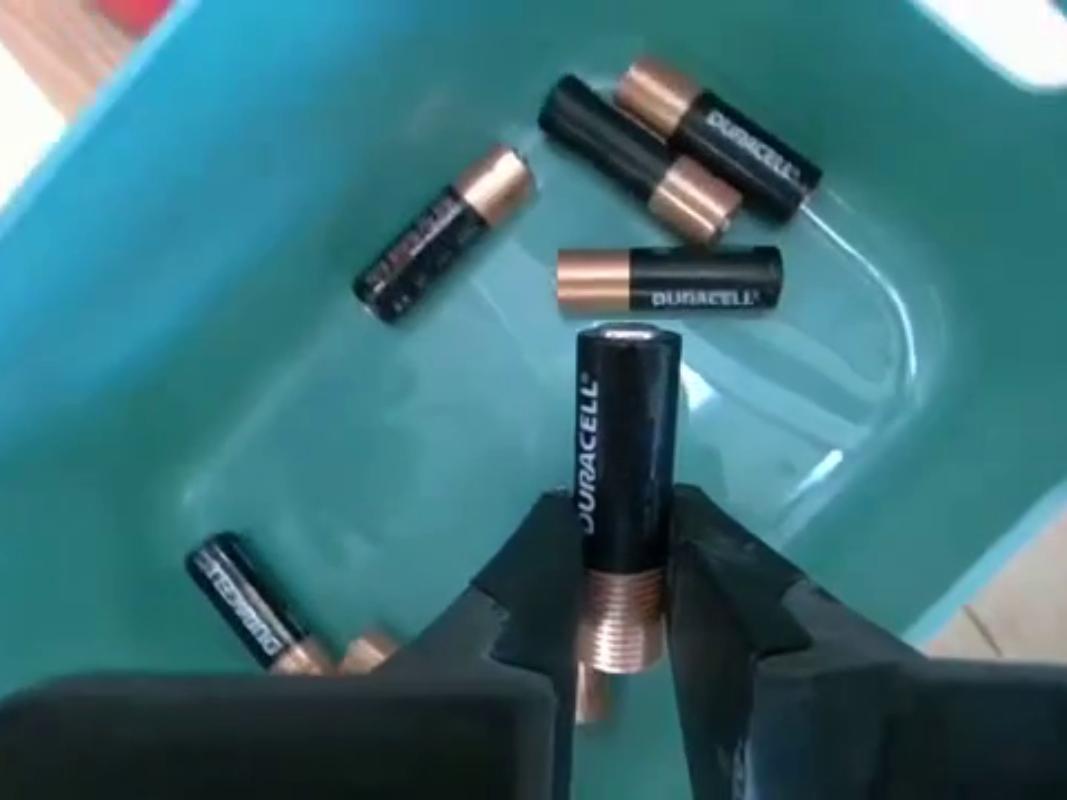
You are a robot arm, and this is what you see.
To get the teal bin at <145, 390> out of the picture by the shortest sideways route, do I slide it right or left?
left
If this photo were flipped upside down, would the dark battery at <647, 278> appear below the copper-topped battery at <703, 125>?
no
